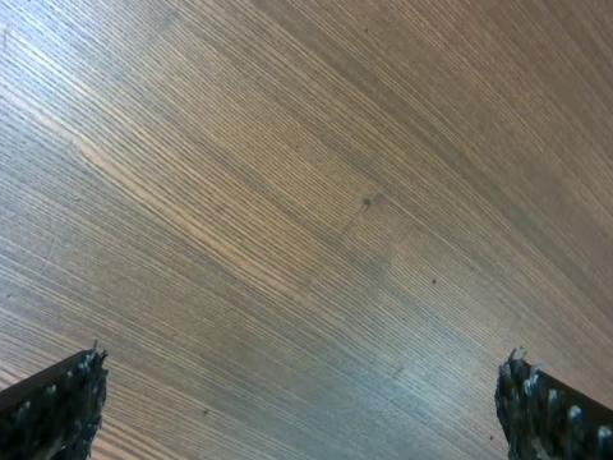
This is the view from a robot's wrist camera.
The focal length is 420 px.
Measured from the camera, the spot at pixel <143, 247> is 25.0 centimeters away.
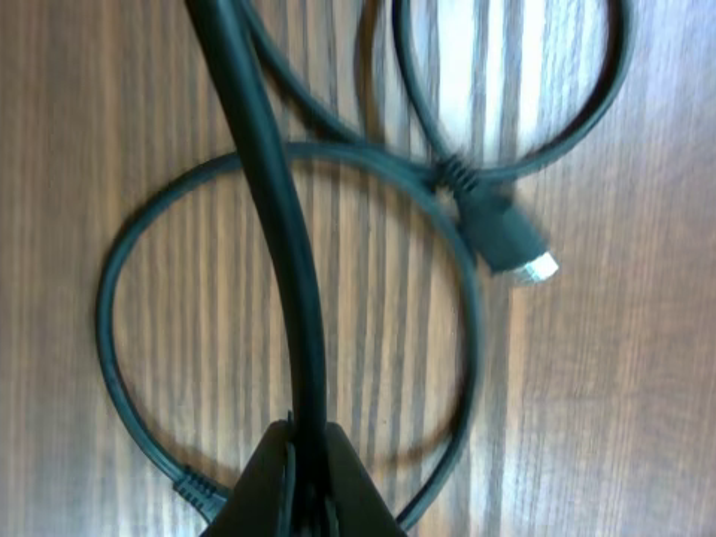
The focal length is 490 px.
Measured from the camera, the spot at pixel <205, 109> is 14.8 centimeters away.
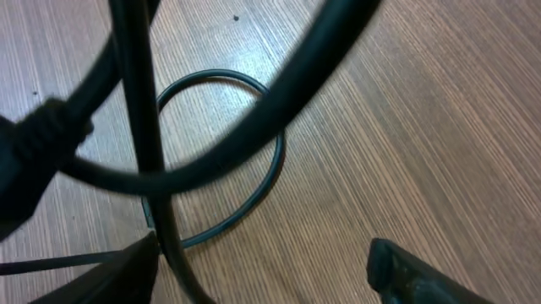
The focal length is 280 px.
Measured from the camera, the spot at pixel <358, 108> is 20.3 centimeters away.
